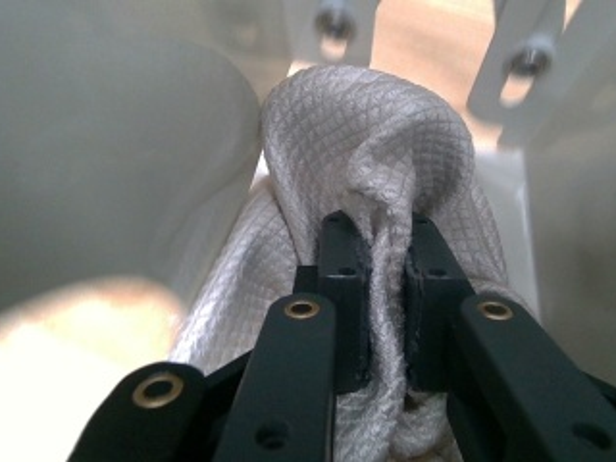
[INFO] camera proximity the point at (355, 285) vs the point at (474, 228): The point at (355, 285).
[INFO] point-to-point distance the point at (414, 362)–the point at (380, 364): 0.7 centimeters.
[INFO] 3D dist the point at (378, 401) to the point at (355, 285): 2.3 centimeters.
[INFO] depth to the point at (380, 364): 7.9 centimeters.
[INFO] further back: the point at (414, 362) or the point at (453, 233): The point at (453, 233).
